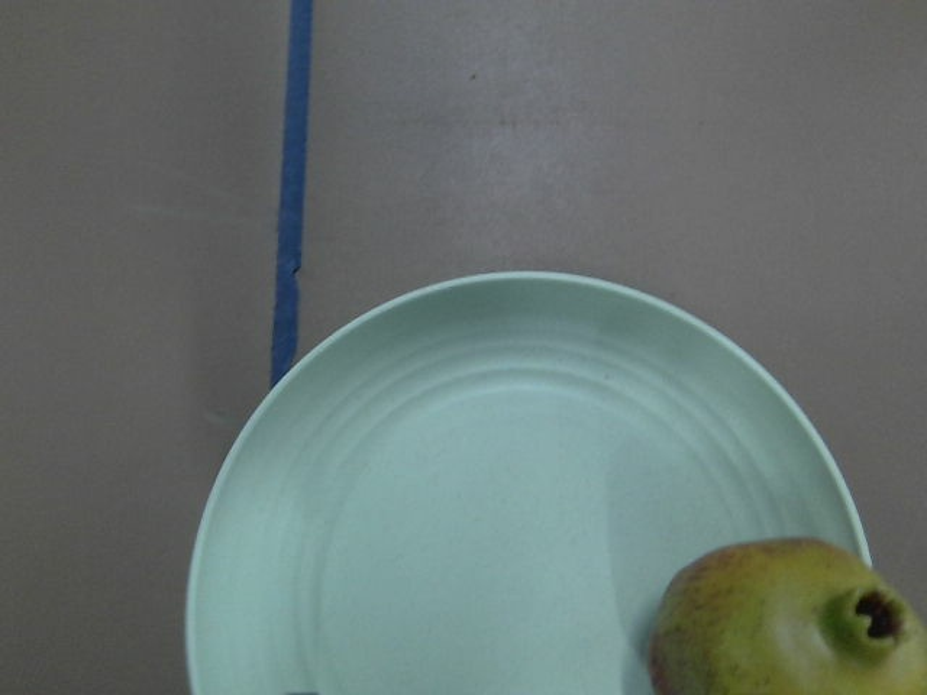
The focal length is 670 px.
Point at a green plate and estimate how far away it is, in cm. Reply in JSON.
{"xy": [461, 506], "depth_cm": 24.9}
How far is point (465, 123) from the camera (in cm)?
28.6
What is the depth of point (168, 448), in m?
0.26
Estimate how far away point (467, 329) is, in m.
0.25
